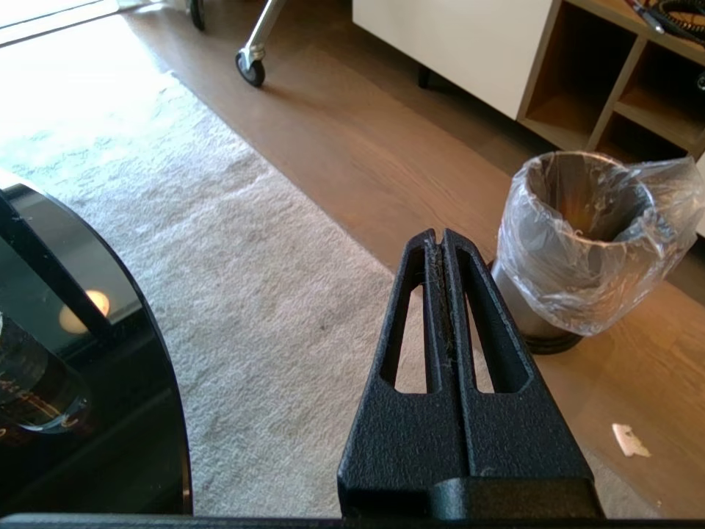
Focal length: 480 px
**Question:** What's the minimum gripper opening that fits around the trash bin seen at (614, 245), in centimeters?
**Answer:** 25.5 cm.

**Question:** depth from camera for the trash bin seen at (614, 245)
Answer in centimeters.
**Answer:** 64.8 cm.

